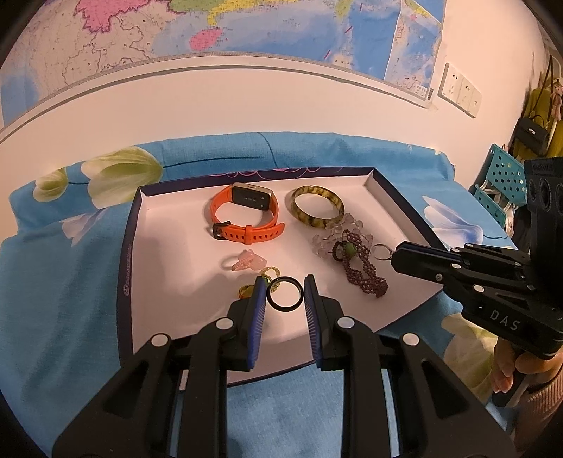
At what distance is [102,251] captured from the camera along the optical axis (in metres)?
0.154

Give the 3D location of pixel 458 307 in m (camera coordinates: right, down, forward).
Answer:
(0.195, 0.090, 0.170)

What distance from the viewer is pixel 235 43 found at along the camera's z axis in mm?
183

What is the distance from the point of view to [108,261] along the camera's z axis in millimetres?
150

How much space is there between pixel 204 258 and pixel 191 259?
0.011 m

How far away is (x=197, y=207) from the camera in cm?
21.1

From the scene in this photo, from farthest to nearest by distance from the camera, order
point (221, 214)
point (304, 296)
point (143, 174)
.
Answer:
point (143, 174)
point (221, 214)
point (304, 296)

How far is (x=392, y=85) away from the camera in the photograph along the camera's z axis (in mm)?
282

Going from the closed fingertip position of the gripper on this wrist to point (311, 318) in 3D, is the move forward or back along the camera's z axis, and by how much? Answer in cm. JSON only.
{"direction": "back", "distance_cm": 4.1}

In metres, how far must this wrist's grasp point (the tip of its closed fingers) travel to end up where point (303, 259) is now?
0.063

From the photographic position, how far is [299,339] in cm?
14.1

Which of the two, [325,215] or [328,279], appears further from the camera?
[325,215]

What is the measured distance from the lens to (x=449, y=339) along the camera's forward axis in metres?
0.144

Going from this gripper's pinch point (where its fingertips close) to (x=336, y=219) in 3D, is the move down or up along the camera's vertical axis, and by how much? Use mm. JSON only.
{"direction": "up", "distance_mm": 42}

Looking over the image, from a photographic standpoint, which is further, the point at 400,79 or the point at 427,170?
the point at 427,170

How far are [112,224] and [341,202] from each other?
25.7cm

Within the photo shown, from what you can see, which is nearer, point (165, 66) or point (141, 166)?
point (165, 66)

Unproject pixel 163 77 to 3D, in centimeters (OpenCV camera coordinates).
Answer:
(-14.1, -17.6, 18.1)

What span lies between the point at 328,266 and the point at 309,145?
0.189 metres

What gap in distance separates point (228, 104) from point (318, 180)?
15.3cm

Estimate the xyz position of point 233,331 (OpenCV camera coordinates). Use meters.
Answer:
(-0.019, 0.040, 0.076)

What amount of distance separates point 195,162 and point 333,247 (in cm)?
19.6

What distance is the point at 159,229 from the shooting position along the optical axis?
0.608ft

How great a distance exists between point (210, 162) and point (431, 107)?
1.496 ft

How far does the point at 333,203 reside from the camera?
251 mm

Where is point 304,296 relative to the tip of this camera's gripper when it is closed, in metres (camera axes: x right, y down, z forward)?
(0.012, 0.002, -0.020)

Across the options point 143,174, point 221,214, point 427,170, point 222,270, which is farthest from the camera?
point 427,170
